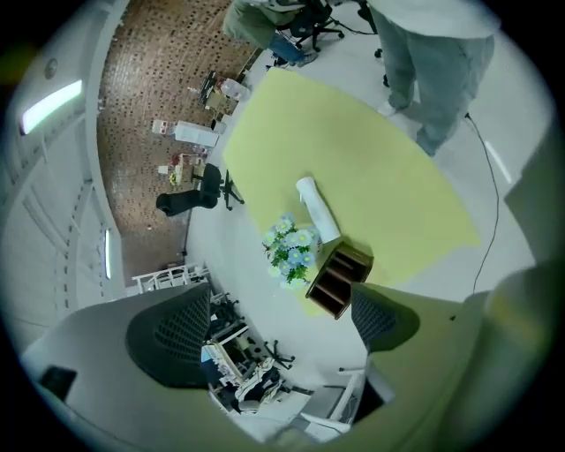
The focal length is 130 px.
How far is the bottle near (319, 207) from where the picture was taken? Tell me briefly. That's 35.4 cm.
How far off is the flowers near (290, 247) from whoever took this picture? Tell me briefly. Roughly 31.3 cm.
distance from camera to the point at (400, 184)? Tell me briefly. The camera is 25.4 cm from the point at (400, 184).
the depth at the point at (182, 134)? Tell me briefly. It's about 183.1 cm away.
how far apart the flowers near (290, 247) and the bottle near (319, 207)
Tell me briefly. Close to 13.4 cm.
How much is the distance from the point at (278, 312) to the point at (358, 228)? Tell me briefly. They're about 183.4 cm apart.
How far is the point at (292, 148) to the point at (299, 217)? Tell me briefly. I get 24.5 cm.
